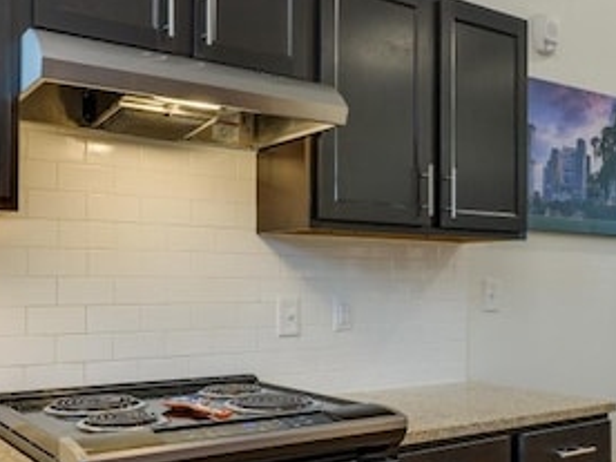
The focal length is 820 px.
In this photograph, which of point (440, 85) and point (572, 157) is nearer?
point (440, 85)

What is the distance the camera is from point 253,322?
2612mm

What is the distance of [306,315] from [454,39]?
1015mm

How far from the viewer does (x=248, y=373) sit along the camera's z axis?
2584mm

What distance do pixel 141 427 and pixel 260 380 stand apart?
84 centimetres

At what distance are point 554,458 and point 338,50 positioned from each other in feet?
4.45

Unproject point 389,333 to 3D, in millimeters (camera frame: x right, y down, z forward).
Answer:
(292, 365, 2880)

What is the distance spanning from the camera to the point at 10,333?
2249mm

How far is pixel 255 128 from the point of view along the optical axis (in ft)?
7.85

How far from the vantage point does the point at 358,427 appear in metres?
1.91

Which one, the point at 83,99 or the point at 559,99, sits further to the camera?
the point at 559,99

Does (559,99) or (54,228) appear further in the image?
(559,99)

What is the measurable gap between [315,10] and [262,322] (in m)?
0.96

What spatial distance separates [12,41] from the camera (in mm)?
1937

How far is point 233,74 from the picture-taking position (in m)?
2.02

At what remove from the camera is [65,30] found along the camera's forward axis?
2003mm

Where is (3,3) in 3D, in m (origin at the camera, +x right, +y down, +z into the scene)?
(-0.65, -0.49, 1.94)

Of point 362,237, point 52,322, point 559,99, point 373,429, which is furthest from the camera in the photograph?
point 559,99

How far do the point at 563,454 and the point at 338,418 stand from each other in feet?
2.78

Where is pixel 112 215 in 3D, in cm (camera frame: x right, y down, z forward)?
(-54, -4, 240)

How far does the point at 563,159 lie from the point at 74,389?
7.08ft

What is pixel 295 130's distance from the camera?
7.60 feet

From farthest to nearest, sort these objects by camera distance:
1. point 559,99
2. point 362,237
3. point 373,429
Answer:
point 559,99 → point 362,237 → point 373,429
